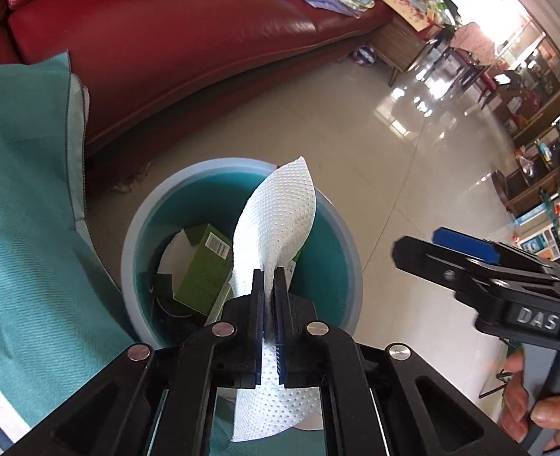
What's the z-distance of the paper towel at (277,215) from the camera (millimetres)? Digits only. 140
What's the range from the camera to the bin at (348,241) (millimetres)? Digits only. 283
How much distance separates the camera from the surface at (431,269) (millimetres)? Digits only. 116
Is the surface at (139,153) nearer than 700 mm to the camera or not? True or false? True.
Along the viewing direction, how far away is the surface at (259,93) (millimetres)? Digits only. 731
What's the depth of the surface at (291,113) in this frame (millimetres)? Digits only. 968
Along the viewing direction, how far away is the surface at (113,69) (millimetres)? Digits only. 278
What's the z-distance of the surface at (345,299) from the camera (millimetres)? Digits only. 270
